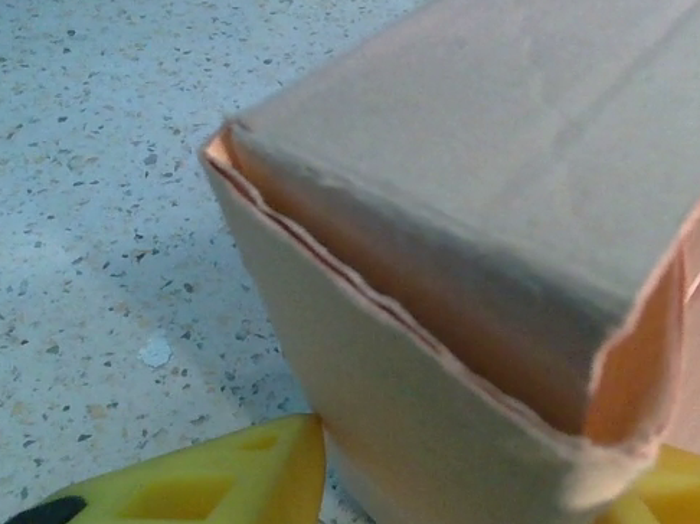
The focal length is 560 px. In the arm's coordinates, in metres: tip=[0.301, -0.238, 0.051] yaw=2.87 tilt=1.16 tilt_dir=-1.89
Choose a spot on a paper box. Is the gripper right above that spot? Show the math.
Paper box: at (401, 256)
Going straight down, the gripper lands at: (417, 509)
Offset right in the image ~ -0.008 m
Offset up in the image ~ -0.001 m
Image right, in the arm's axes = (cos(yaw), sin(yaw)) = (cos(2.87), sin(2.87)) = (-0.963, 0.268)
Image up, in the arm's axes = (-sin(yaw), cos(yaw)) = (-0.268, -0.963)
Move = offset right * image right + offset up * image up = -0.008 * (-0.963, 0.268) + (-0.001) * (-0.268, -0.963) = (0.008, -0.001) m
New position = tip + move = (0.301, -0.238) + (0.008, -0.001) = (0.309, -0.239) m
Length of the move = sqrt(0.008**2 + (-0.001)**2) = 0.008 m
Lined up (within 0.02 m)? 0.008 < 0.02, so yes
